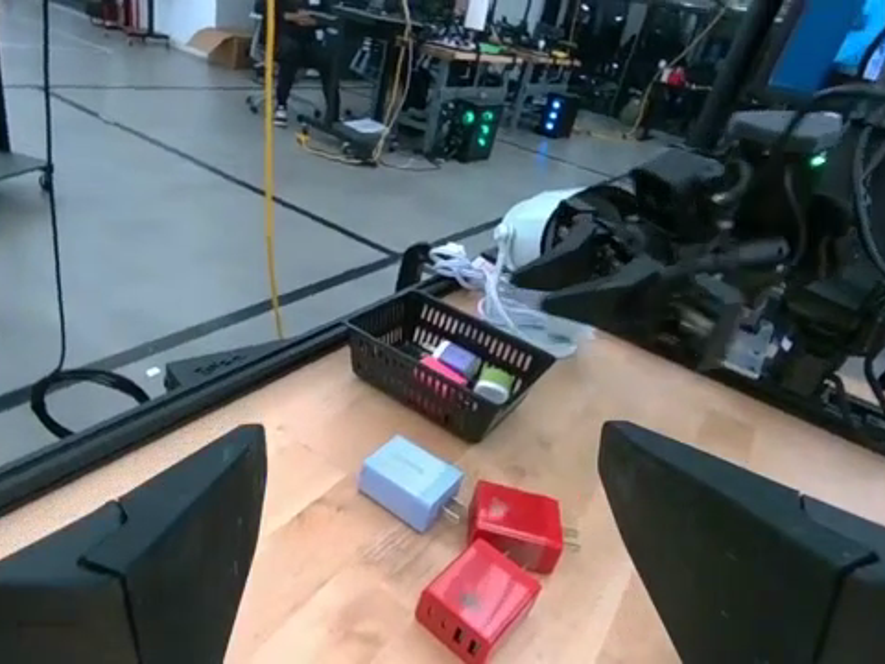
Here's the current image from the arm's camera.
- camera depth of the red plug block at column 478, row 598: 12.6in
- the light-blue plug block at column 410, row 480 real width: 2.2in
